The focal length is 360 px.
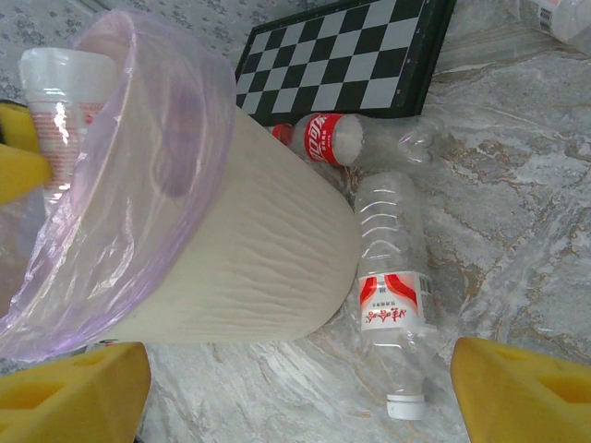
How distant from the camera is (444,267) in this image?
1.169ft

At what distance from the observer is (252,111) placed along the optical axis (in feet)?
1.887

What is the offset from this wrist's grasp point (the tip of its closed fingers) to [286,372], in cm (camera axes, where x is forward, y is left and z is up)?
(34.0, 1.3, -14.6)

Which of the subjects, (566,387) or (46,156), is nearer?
(566,387)

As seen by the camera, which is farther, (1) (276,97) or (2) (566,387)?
(1) (276,97)

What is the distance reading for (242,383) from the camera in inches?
18.55

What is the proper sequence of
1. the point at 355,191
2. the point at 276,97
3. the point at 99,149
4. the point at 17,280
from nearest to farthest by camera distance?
the point at 99,149
the point at 17,280
the point at 355,191
the point at 276,97

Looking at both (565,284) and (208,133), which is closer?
(208,133)

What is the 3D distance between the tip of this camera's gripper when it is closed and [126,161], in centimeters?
14.8

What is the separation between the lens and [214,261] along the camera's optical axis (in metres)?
0.254

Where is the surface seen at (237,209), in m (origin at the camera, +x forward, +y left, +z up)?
(0.258, 0.042, 0.009)

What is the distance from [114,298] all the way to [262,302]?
0.438 ft

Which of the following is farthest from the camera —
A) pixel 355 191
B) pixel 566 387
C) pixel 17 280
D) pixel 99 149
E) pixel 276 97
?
pixel 276 97

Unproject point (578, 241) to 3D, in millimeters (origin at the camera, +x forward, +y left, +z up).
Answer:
(295, -233, -16)

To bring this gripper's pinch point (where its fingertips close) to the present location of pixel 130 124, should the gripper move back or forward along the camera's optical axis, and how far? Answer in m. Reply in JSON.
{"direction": "forward", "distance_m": 0.098}

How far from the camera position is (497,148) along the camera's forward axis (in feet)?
1.179

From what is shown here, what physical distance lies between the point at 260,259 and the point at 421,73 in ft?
0.967

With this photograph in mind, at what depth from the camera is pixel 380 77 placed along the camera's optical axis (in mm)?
429

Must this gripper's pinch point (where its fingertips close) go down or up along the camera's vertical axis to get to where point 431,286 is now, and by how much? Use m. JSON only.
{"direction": "down", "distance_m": 0.024}

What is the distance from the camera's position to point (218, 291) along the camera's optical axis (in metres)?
0.270

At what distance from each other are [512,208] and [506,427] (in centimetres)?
31.3

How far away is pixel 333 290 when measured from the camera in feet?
1.258

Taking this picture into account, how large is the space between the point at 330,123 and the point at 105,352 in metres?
0.384

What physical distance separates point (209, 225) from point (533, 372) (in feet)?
0.656

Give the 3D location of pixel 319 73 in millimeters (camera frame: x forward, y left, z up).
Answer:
(502, -31, 208)

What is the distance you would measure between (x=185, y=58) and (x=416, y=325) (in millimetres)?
269

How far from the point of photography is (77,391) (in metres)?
0.066
